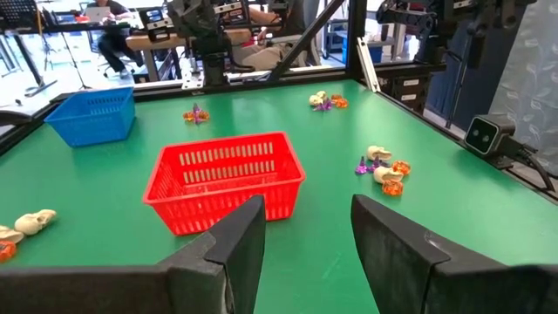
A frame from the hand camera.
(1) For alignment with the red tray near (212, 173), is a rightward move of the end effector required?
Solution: no
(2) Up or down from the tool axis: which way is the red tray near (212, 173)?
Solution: down
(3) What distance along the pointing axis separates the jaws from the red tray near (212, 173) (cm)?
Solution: 26 cm
